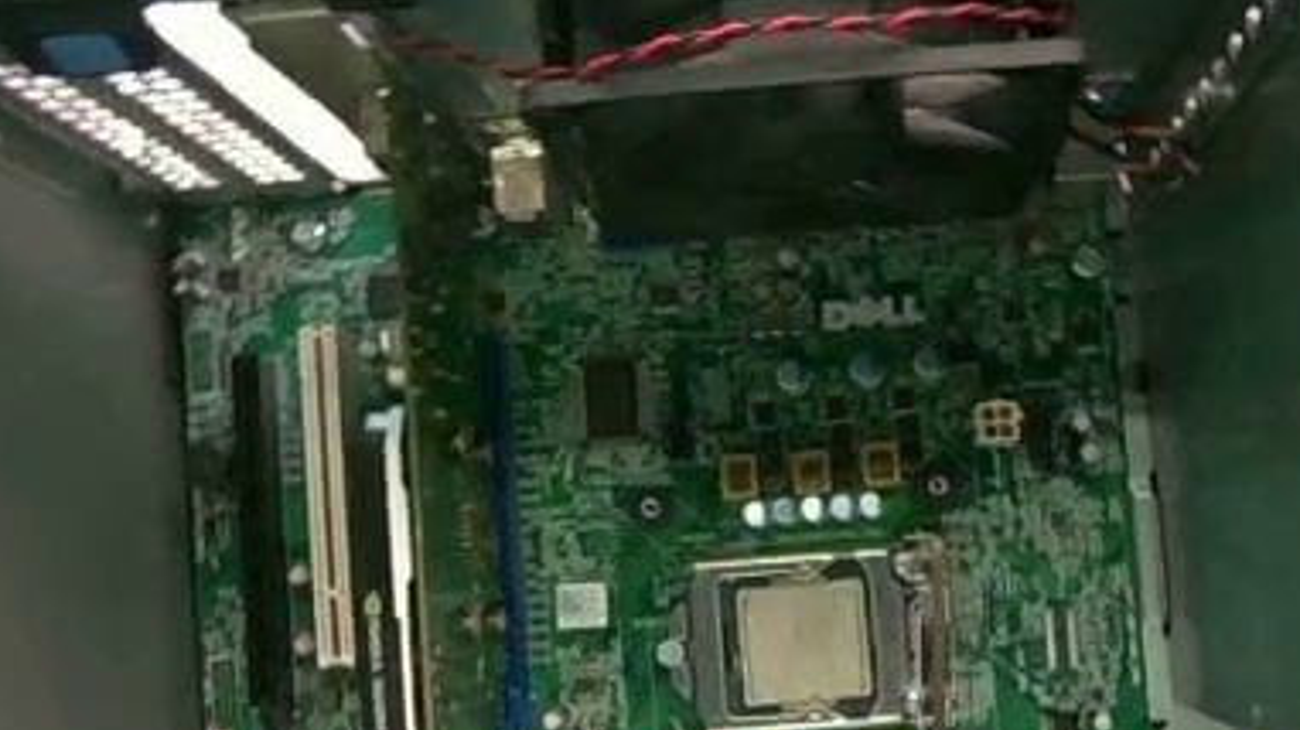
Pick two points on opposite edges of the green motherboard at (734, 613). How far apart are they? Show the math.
Physical size ≈ 24.2 cm
Endpoints: (201, 633), (1139, 599)
Size in the image = √((1139 - 201)² + (633 - 599)²) = 939 px
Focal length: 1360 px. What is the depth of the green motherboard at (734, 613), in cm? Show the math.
Distance = focal length · physical size / size in the image = 1360 · 24.2 / 939 = 35.1 cm
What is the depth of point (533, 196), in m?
0.327
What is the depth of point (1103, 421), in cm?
35.2
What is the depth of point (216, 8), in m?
0.241
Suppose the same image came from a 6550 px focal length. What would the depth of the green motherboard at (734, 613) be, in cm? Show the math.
Distance = focal length · physical size / size in the image = 6550 · 24.2 / 939 = 168.8 cm
